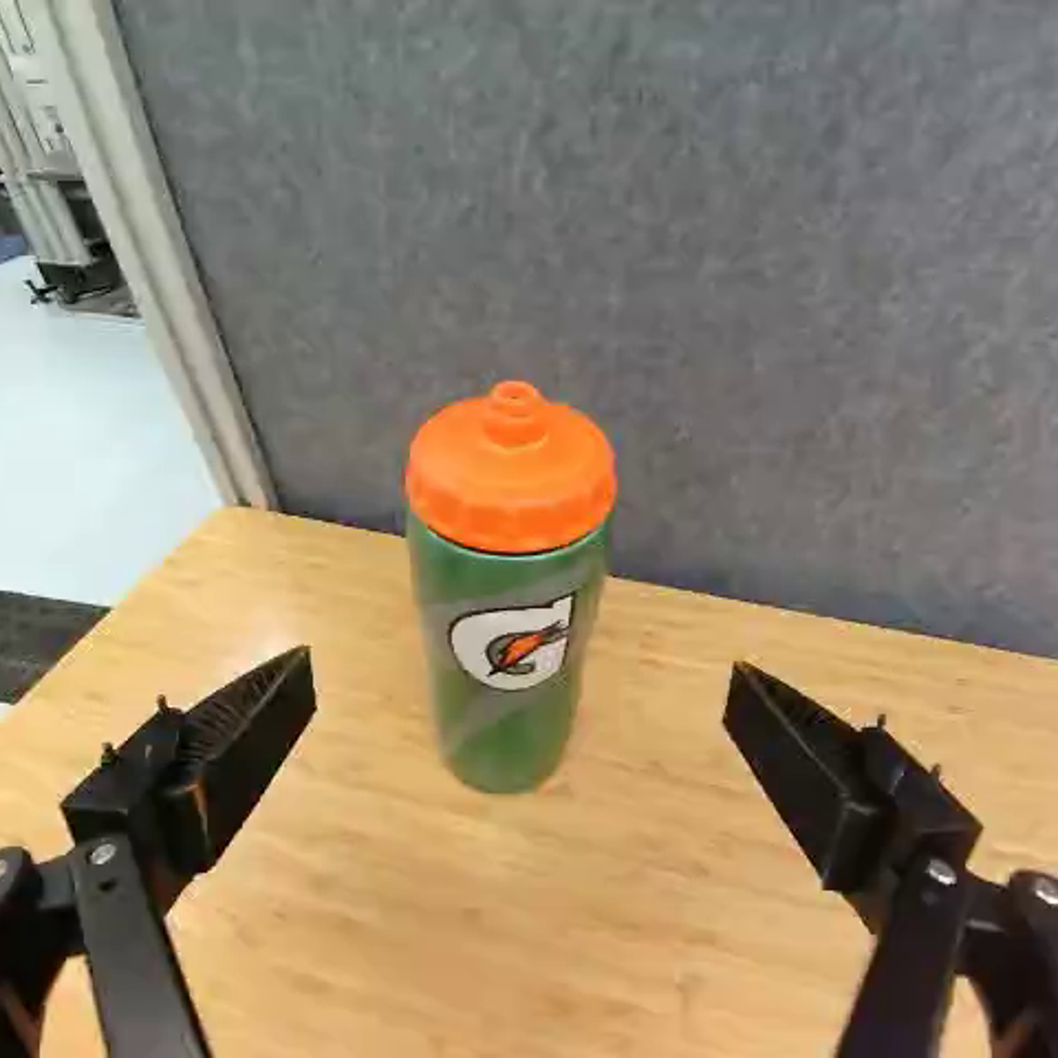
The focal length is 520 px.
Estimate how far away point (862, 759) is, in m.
0.125
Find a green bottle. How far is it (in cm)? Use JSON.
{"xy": [510, 474], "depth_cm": 15.8}
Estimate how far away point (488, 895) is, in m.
0.255
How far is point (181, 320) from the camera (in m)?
0.354
